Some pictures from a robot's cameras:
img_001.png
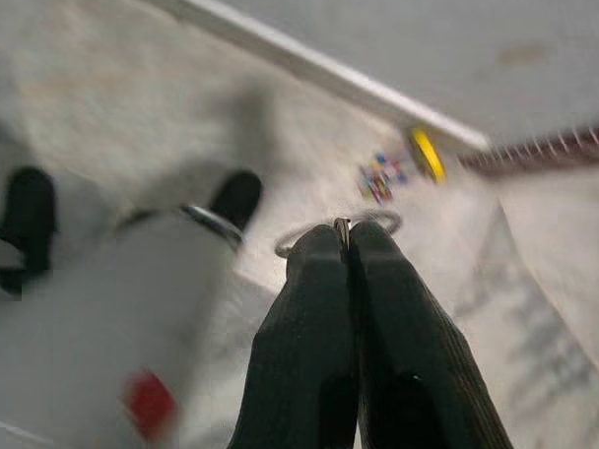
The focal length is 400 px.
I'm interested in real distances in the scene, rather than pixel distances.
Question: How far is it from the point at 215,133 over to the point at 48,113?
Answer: Roughly 0.258 m.

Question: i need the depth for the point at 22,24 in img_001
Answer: Depth: 0.612 m.

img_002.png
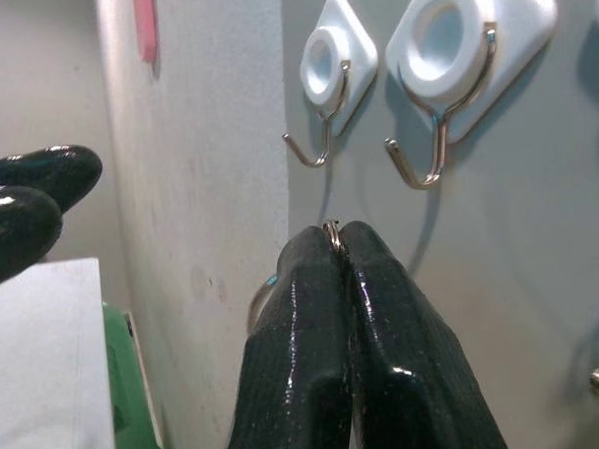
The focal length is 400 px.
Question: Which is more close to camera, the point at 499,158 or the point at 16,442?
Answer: Going with the point at 499,158.

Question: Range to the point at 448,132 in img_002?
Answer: Approximately 0.117 m.

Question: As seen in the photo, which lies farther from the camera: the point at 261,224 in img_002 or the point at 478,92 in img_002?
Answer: The point at 261,224 in img_002, by depth.

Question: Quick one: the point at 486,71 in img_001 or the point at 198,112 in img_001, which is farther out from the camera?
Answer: It's the point at 198,112 in img_001.

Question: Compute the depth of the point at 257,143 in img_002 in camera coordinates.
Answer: I'd estimate 0.270 m.

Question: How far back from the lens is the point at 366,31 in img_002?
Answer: Around 0.149 m.

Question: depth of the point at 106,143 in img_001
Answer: It's about 0.630 m away.

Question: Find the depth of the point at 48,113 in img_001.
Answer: 0.623 m from the camera.

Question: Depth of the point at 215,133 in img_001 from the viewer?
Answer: About 0.639 m.

